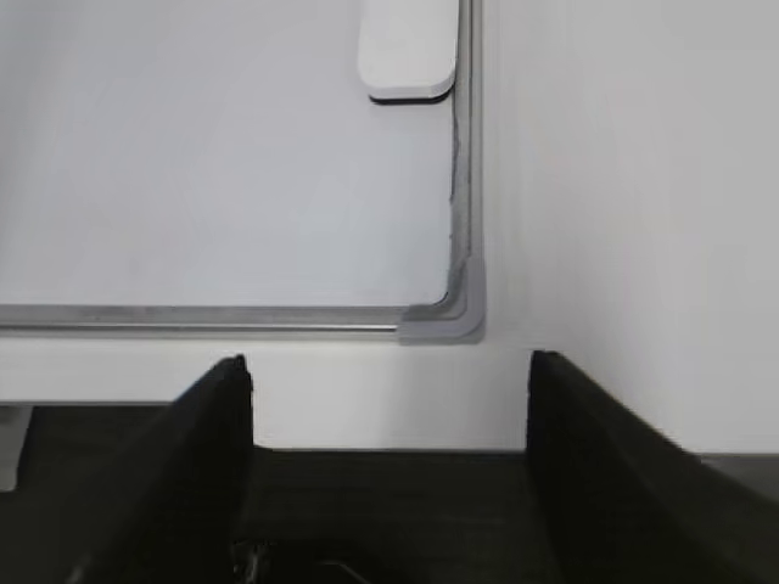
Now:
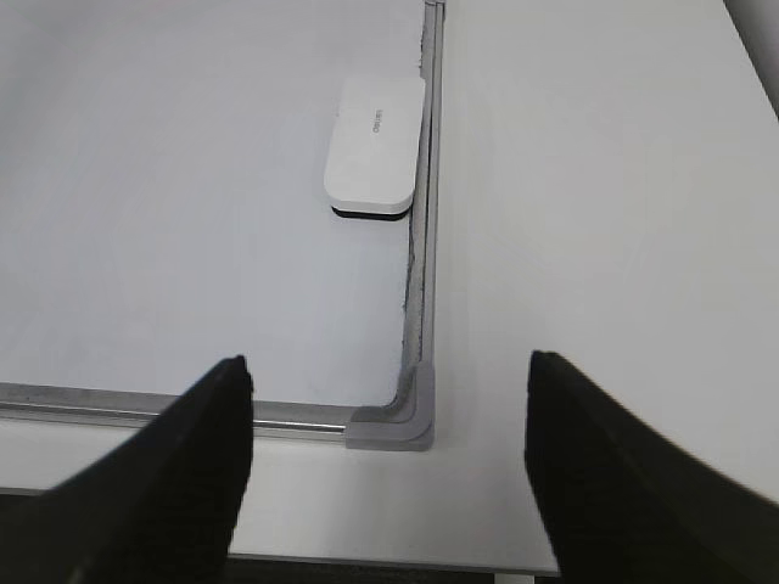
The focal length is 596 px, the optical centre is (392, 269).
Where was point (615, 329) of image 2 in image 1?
[684, 203]
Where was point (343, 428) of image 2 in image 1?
[395, 328]
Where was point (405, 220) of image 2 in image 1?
[448, 101]
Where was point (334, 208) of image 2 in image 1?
[371, 97]
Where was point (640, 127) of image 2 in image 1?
out of view
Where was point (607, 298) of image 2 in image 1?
[676, 169]
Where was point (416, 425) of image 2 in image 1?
[469, 320]
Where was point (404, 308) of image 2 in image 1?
[451, 201]
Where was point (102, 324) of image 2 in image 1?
[155, 238]
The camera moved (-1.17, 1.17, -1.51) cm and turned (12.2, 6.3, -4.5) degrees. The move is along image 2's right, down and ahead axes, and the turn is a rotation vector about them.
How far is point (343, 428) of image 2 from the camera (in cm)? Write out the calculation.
In image 1: (395, 328)
Lens distortion: small
Corrected for the turn = (395, 328) rotated by (-12.2, -6.3, 4.5) degrees = (318, 459)
Shift in y = 459 - 428 = 31 px
Pixels from centre = 459 - 269 = 190 px
Depth = (focal length · move down - pixels from centre · move ahead) / shift = (596 · 1.17 - 190 · (-1.51)) / 31 = (697.32 - (-286.9)) / 31 = 984.22 / 31 = 31.7 cm
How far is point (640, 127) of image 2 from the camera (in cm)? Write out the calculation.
In image 1: out of view, so can't triangulate
Estimated depth ≈ 47.4 cm
